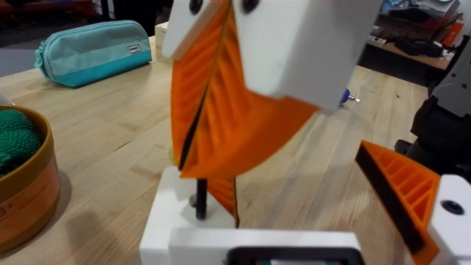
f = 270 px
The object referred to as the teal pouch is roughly 22.1 centimeters long.
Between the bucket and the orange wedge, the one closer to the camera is the orange wedge.
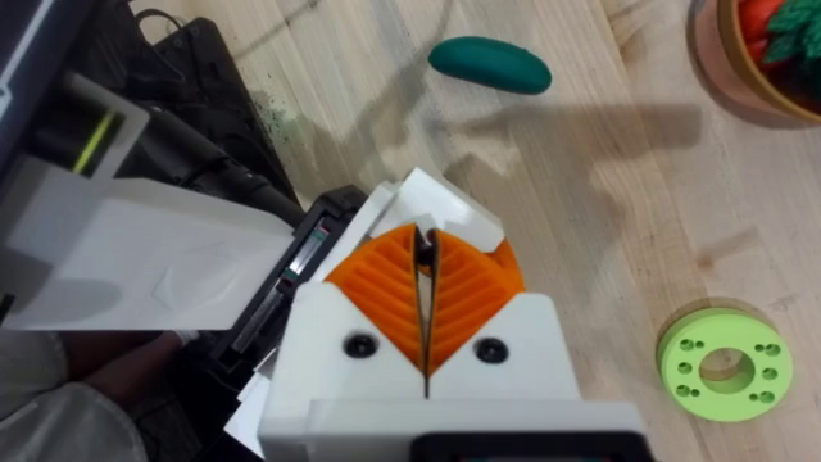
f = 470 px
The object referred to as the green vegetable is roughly 8.9 centimeters long.
